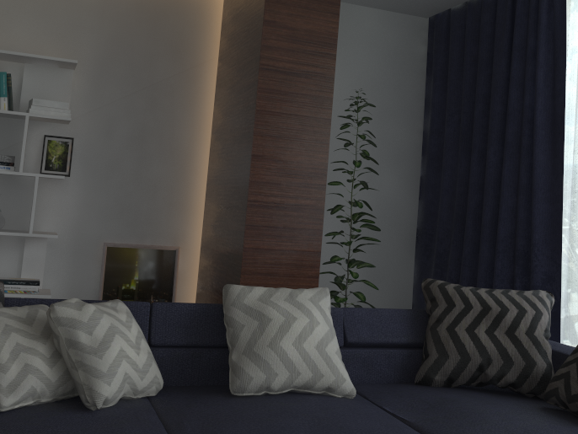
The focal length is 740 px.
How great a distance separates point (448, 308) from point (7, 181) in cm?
295

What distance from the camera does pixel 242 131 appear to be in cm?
430

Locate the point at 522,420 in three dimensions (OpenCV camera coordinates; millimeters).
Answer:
(821, 708, 2667)

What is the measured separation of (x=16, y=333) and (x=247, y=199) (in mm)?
1745

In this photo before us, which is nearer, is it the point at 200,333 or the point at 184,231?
the point at 200,333

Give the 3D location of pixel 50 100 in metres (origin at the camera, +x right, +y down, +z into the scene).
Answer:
(-1.46, -0.71, 4.58)

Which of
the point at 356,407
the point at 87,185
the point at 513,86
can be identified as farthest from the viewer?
the point at 87,185

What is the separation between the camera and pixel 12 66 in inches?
187

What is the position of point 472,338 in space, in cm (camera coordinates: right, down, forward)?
(77, 51, 318)

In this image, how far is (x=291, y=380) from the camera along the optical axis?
2839mm

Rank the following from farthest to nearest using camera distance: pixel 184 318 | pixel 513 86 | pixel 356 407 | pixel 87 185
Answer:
pixel 87 185
pixel 513 86
pixel 184 318
pixel 356 407

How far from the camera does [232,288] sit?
3.03 meters

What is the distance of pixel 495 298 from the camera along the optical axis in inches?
129

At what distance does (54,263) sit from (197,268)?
36.6 inches

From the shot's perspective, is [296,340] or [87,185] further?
[87,185]

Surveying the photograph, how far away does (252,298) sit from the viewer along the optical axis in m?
3.00

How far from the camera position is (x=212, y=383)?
303 cm

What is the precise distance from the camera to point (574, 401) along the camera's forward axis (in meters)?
2.79

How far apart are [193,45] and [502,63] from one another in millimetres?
2100

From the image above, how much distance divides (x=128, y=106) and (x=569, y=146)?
111 inches

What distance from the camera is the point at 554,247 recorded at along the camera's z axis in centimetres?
414

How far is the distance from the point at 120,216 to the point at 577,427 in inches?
128

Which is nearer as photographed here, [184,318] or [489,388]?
[184,318]
